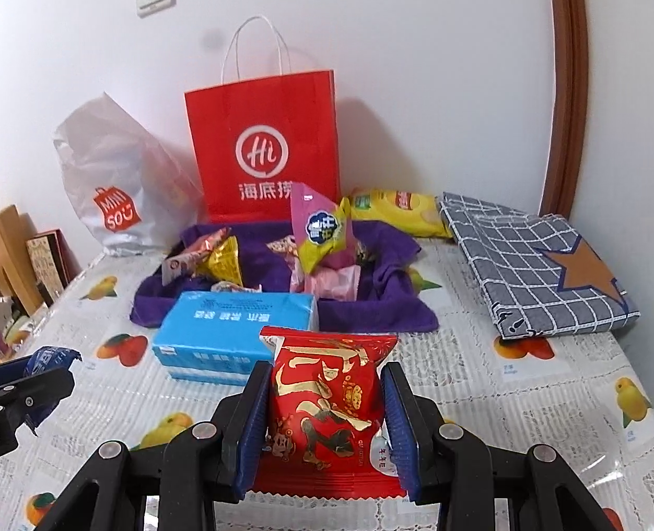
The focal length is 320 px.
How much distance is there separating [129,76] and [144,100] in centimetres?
7.3

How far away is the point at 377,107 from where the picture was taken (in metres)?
0.535

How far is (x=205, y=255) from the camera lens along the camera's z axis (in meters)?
0.417

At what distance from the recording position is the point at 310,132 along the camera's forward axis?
443mm

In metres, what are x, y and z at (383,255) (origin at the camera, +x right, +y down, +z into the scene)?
(0.076, -0.014, 0.431)

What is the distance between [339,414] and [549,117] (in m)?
0.701

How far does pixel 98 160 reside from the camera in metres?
0.406

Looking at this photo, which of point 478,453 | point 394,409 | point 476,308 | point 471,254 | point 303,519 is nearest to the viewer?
point 478,453

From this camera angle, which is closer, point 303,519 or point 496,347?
point 303,519

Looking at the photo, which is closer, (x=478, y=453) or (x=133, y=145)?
(x=478, y=453)

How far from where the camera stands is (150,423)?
254 mm

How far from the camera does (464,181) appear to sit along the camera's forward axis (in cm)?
59.2

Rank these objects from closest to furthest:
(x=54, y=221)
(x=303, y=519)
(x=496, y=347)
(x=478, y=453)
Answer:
1. (x=478, y=453)
2. (x=303, y=519)
3. (x=496, y=347)
4. (x=54, y=221)

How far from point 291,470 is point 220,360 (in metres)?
0.202

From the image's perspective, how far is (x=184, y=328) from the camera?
0.288 metres

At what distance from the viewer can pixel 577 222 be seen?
0.507m

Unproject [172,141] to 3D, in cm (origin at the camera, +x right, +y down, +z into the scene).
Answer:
(-31.7, -26.0, 57.4)

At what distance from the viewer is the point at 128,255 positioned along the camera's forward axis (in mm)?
547

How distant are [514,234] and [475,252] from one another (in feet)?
0.533

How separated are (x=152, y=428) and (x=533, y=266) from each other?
53.4 centimetres

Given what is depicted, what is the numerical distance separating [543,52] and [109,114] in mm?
799

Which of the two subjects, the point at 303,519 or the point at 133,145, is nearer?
the point at 303,519

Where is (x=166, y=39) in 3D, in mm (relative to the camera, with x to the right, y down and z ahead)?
(-312, -452, 460)
